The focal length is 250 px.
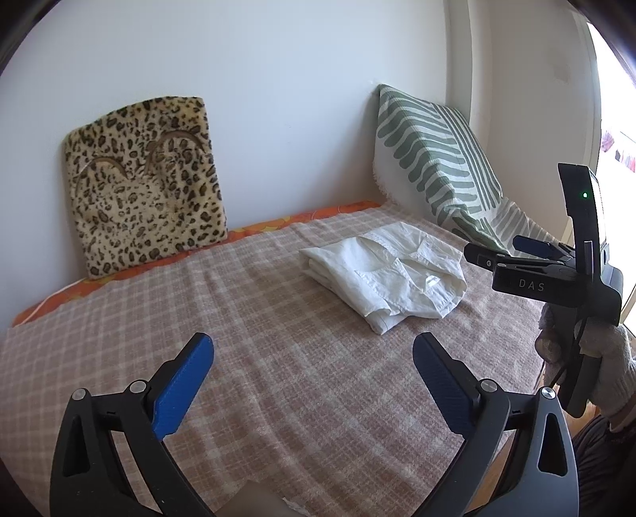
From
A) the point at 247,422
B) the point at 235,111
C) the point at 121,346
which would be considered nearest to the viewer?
the point at 247,422

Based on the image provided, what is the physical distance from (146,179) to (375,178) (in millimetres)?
665

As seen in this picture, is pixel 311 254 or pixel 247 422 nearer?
pixel 247 422

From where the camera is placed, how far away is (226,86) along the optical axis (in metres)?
0.440

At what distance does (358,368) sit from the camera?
10.16 inches

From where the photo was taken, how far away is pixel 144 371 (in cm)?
22.5

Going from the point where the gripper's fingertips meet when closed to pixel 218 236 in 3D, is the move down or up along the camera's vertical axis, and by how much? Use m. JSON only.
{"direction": "up", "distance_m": 0.093}

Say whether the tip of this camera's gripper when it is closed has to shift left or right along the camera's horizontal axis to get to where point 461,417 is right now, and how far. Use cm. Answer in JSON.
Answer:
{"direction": "right", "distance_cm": 4.7}

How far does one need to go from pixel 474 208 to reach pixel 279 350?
2.623 ft

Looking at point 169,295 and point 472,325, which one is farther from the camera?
point 169,295

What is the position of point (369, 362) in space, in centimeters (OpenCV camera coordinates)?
(6.7, 11.6, 26.4)

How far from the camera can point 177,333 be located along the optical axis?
290mm

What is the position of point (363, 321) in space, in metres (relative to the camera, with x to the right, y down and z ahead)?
(0.069, 0.080, 0.320)

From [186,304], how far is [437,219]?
25.89 inches

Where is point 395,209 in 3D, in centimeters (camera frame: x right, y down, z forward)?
(24.2, -15.8, 67.7)

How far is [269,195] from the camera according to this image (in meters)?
0.656

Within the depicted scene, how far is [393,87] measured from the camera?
0.675m

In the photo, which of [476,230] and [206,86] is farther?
[476,230]

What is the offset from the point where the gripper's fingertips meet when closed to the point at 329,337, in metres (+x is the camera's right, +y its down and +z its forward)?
(0.021, 0.059, 0.167)

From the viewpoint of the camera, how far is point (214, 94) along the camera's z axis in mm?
436

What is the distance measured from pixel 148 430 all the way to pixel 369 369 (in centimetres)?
25.4

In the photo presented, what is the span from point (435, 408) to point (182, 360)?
0.832 ft

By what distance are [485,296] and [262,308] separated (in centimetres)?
38.0

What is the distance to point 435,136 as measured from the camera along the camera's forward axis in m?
0.661

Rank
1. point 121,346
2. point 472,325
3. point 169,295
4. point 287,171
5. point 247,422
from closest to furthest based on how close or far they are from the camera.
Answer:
point 247,422 < point 121,346 < point 472,325 < point 169,295 < point 287,171

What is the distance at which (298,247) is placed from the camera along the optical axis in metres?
0.487

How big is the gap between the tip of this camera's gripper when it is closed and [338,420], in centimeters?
14.3
